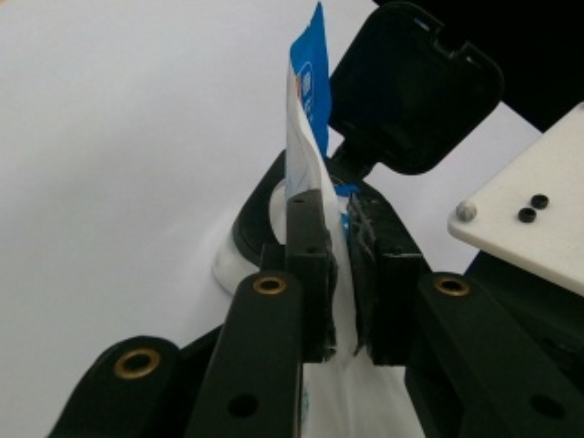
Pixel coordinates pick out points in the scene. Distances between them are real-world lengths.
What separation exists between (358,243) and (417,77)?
0.128m

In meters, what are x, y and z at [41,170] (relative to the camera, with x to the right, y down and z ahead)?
(-0.157, -0.030, 0.249)

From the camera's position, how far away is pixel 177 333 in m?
0.237

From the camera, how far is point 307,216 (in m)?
0.096

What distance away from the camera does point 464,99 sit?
0.617ft

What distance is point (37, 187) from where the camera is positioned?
24.4 centimetres

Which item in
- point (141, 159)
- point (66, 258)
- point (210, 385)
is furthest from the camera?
point (141, 159)

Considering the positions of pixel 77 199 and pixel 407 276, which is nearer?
pixel 407 276

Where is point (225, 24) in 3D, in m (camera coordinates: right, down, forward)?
(-0.059, -0.173, 0.352)

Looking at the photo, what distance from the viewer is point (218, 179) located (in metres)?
0.288

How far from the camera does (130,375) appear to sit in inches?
2.25

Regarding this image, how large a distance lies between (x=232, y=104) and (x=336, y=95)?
13.3 cm

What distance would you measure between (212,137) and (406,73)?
15.9cm

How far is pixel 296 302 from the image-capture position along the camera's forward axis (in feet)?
0.226

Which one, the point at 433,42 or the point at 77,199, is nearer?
the point at 433,42

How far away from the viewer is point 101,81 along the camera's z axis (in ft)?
0.946
